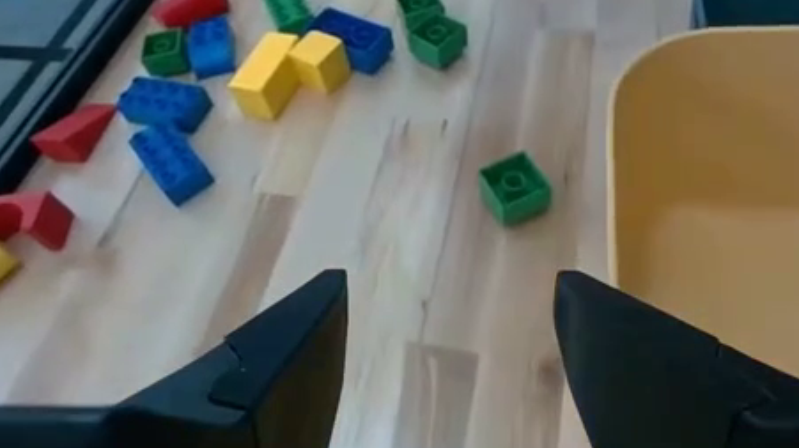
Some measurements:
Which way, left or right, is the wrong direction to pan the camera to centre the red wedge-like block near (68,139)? right
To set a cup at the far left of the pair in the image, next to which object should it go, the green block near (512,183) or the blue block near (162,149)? the blue block
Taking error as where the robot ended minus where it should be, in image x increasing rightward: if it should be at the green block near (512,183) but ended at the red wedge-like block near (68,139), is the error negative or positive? negative
